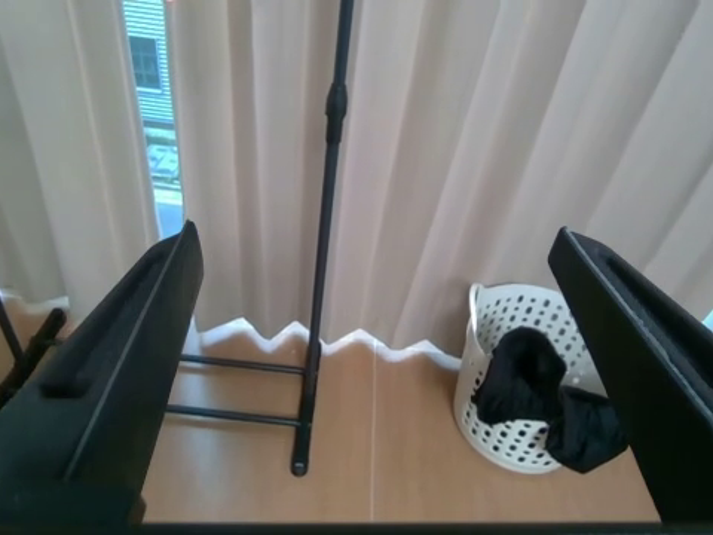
[request] distance from camera to the spot at pixel (x=422, y=406) in metres?
[reply] 1.32
[request] distance from camera to the spot at pixel (x=269, y=361) in metres?
[reply] 1.37
[request] distance from camera to the spot at pixel (x=571, y=158) in metres?
[reply] 1.02
[request] distance from camera to the spot at pixel (x=46, y=342) in metres?
[reply] 1.29
[request] distance from camera to the spot at pixel (x=510, y=311) in metres?
[reply] 1.30
